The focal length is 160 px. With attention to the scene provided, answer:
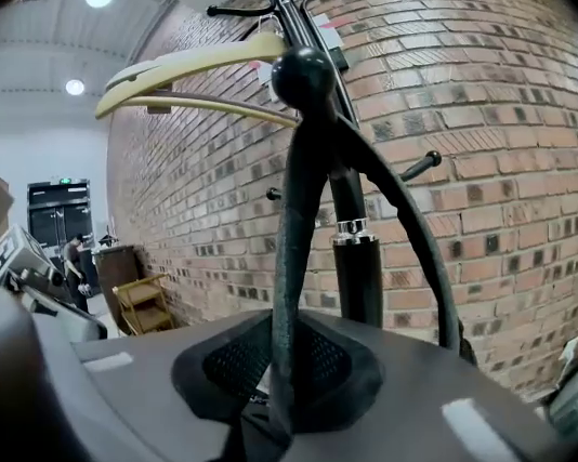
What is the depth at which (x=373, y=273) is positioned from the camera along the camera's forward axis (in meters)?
0.151

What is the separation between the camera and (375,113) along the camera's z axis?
1.031ft

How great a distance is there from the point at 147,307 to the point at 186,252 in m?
1.004

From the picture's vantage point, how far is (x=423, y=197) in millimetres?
300

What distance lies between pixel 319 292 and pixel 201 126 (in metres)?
0.826

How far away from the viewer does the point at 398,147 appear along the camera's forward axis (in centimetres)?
30.6

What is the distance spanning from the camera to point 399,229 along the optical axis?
335 millimetres

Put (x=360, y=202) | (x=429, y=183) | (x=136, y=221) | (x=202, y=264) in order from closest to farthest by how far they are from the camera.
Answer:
(x=360, y=202) → (x=429, y=183) → (x=202, y=264) → (x=136, y=221)

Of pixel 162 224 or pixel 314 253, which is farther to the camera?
pixel 162 224

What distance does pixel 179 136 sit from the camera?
712 millimetres

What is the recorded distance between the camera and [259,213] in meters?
0.516

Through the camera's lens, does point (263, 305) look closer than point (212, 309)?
Yes

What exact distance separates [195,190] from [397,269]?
2.671ft

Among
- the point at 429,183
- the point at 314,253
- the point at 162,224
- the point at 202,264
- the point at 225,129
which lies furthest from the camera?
the point at 162,224

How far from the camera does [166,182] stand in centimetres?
82.8

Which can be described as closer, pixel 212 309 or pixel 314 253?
pixel 314 253

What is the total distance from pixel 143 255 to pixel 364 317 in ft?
6.314

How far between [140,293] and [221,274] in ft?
2.825

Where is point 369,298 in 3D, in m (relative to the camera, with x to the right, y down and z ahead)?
(0.083, 0.069, 0.152)

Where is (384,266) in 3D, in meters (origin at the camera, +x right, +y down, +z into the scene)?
(0.234, 0.087, 0.362)

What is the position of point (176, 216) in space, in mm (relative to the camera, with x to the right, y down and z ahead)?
(-621, -79, 798)

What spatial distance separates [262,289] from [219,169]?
1.582 feet

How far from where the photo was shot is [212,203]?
625 millimetres
